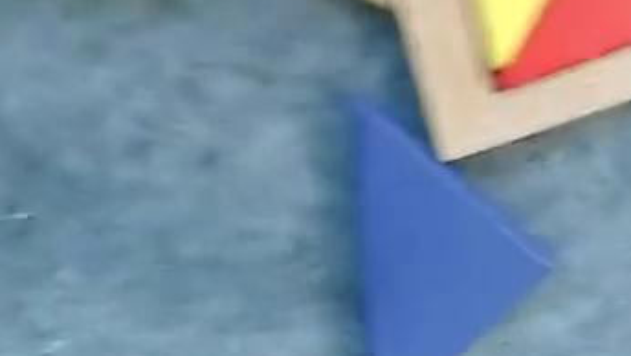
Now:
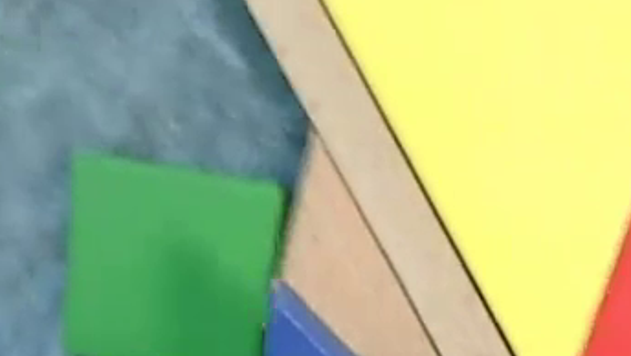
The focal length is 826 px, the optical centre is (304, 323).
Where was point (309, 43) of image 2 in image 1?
out of view
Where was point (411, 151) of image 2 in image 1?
out of view
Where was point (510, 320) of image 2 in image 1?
out of view
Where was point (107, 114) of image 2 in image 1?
out of view
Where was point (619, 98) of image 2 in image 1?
out of view
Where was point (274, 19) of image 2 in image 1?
out of view
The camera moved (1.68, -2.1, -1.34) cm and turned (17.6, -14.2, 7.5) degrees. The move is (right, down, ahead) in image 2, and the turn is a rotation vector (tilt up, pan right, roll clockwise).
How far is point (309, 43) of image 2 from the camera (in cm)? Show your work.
In image 1: out of view, so can't triangulate
Depth ≈ 12.5 cm
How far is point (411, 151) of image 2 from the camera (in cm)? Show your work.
In image 1: out of view, so can't triangulate
Depth ≈ 12.7 cm
